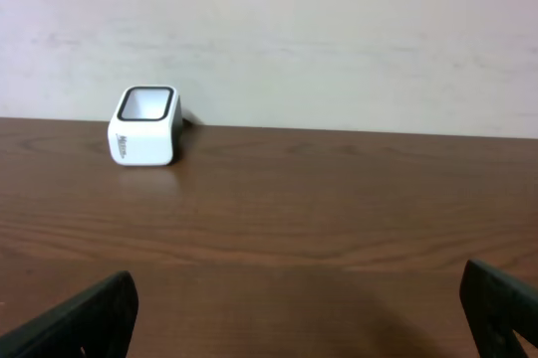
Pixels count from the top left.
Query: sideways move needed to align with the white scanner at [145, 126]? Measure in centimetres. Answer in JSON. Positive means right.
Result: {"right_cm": -20.5}
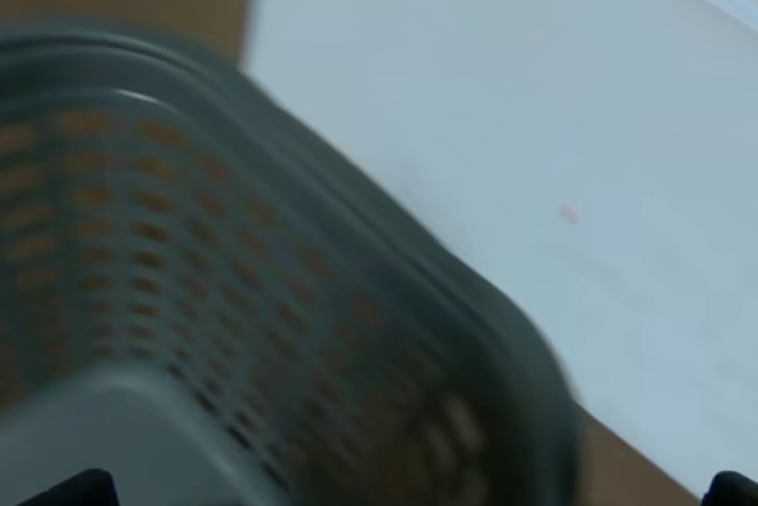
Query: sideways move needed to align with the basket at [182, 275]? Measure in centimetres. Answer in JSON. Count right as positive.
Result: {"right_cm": -13.6}
